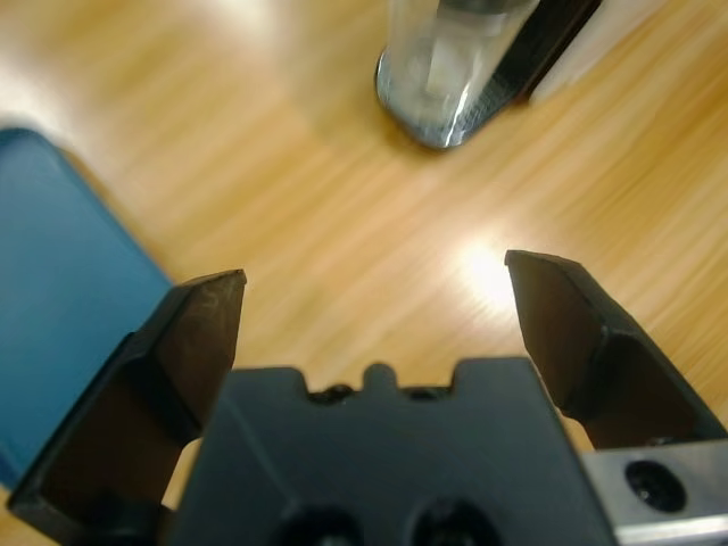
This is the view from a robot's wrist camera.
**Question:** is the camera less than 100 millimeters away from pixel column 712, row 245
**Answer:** no

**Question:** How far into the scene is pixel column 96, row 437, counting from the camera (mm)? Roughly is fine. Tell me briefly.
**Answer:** I'd say 62 millimeters.

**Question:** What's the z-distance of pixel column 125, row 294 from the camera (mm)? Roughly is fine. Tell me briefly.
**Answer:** It's 231 millimeters away.

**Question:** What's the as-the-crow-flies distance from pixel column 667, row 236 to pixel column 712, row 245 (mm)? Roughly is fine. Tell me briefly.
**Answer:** Around 41 millimeters.

